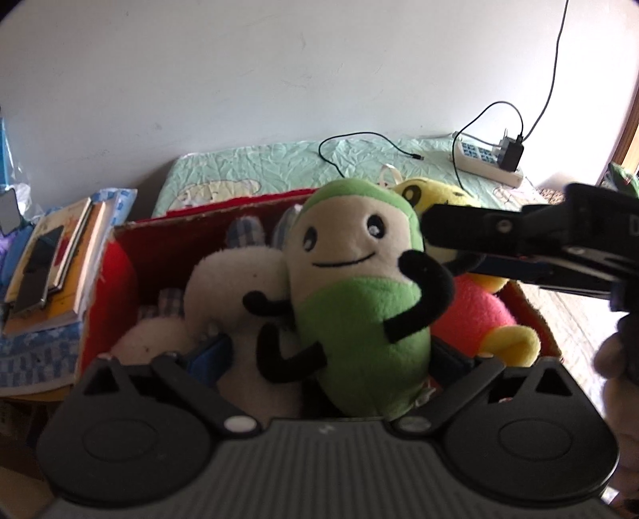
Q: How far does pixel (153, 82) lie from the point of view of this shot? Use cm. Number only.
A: 40.4
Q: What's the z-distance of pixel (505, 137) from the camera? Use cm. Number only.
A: 49.6
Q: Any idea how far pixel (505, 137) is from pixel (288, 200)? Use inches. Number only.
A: 20.7
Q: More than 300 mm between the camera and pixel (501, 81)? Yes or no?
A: yes
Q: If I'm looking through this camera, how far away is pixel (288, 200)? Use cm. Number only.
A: 22.5
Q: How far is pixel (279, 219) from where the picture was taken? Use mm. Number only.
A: 224
